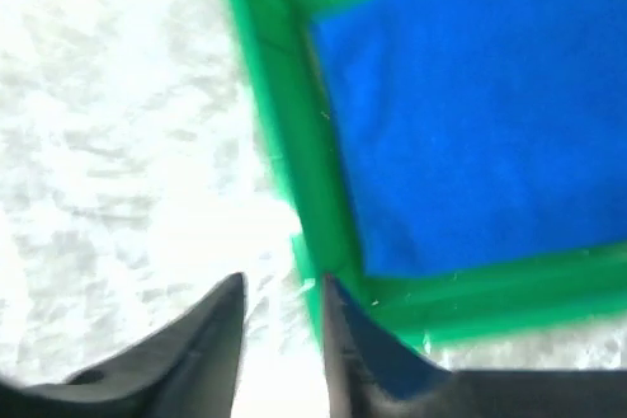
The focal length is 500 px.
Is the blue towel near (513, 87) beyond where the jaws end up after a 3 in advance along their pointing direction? yep
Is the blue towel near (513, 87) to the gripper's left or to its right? right
